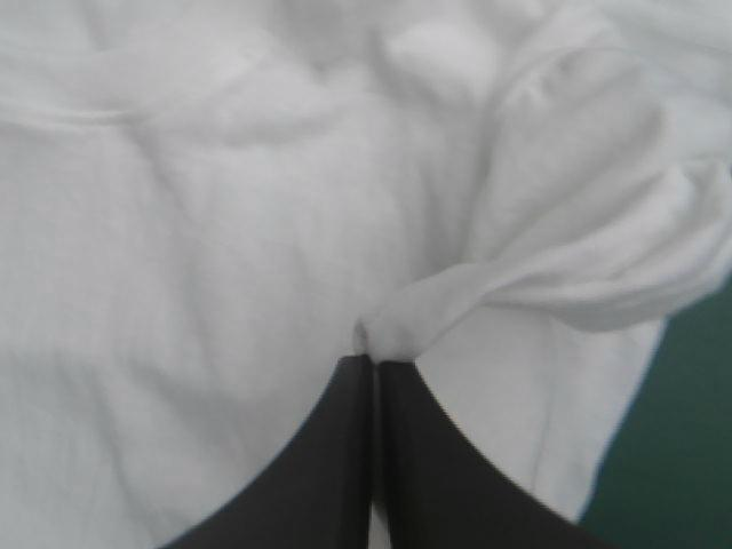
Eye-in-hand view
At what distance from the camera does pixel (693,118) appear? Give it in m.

Around 0.156 m

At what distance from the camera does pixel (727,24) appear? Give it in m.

Around 0.157 m

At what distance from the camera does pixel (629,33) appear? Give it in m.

Around 0.163 m

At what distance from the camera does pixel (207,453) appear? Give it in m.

Around 0.196 m

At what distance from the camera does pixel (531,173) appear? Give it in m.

Around 0.165 m

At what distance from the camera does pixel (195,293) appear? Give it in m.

Around 0.191 m

